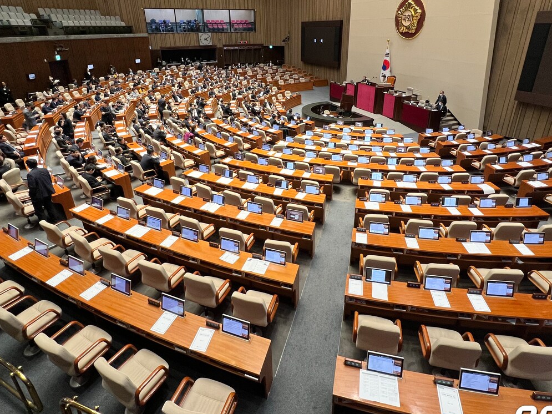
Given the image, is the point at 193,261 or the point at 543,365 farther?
the point at 193,261

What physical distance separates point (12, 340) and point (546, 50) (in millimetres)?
17535

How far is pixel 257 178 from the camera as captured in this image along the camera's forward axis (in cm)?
876

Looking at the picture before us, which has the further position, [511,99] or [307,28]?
[307,28]

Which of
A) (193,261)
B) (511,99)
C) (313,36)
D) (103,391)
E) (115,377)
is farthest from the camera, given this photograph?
(313,36)

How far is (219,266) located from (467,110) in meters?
15.7

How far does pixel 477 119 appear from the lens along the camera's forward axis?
15.5 metres

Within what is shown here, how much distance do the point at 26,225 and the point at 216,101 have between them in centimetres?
1378

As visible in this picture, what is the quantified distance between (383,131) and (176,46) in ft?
79.0

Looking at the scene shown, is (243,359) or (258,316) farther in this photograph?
(258,316)

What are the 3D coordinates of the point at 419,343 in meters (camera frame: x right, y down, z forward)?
(2.14, 2.03, 4.92)

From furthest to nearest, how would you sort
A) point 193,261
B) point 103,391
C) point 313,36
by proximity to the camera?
point 313,36 > point 193,261 > point 103,391

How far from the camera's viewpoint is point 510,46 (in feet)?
45.3

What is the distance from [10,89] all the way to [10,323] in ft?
60.8

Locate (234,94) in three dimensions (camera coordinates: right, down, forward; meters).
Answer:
(-2.75, -7.57, 22.48)

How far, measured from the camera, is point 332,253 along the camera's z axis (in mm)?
7134

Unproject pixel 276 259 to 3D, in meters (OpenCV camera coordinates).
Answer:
(0.02, 0.87, 5.54)

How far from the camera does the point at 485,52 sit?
14.6 meters

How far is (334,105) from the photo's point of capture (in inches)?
910

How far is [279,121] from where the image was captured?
17.3 m

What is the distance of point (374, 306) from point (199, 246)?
315cm

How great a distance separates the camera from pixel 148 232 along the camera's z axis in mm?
6481

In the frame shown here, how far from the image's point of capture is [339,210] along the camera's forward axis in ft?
29.5
